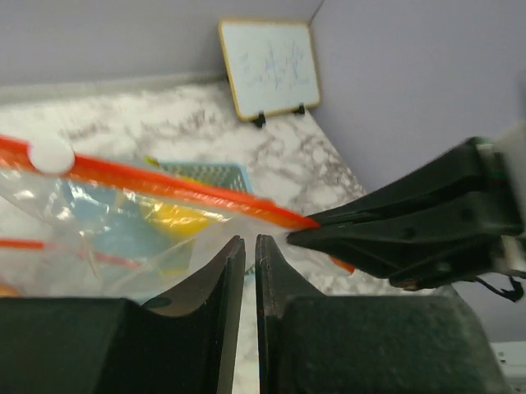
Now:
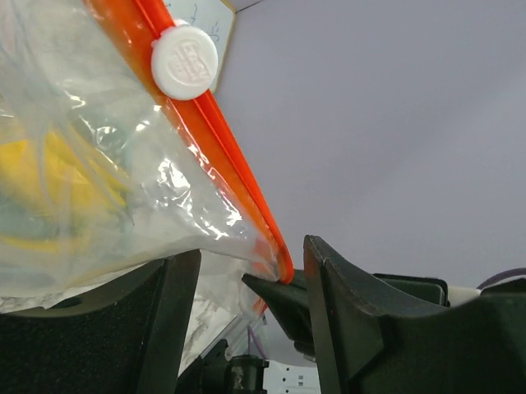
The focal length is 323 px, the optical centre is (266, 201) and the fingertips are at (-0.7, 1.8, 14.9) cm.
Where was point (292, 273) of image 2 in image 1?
[309, 220]
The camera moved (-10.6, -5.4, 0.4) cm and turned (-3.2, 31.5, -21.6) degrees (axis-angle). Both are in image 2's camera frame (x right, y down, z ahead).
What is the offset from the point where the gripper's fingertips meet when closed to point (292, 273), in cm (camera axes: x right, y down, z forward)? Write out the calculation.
Match in image 1: (309, 220)
Lens distortion: small
Corrected for the turn = (309, 220) rotated by (3.2, -31.5, 21.6) degrees = (120, 183)
Shift in x = 120 - 292 = -172 px
Pixels from centre = 120 - 266 = -146 px
Depth = (focal length * move right - pixels from centre * move ahead) / shift = (323 * (-10.6) - (-146) * 0.4) / (-172) = (-3423.8 - (-58.4)) / (-172) = -3365.4 / (-172) = 19.6 cm
Right of the camera = (x - centre x) * depth / focal length = (292 - 266) * 19.6 / 323 = 1.6 cm
Down from the camera = (y - centre y) * depth / focal length = (273 - 201) * 19.6 / 323 = 4.4 cm
From the fingertips = (right, down, depth) - fingertips = (1.6, 4.4, 19.6) - (-0.7, 1.8, 14.9) = (2.3, 2.6, 4.7) cm
Is that point where the fingertips would close? no
